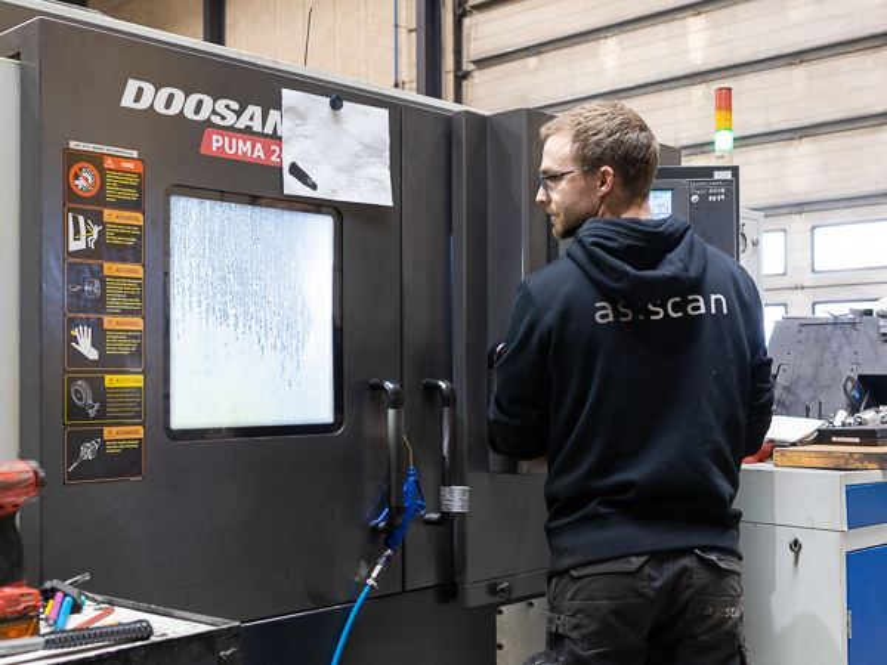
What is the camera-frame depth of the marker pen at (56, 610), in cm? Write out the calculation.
Edges: (60, 590), (49, 624)
Physical size parallel to the image plane ≈ 4.5 cm
Size in pixels = √((60 − 49)² + (624 − 590)²) = 36 px
Focal length ≈ 940 px
Distance = focal length × physical size / size in pixels = 940 × 4.5 / 36 = 117.5 cm
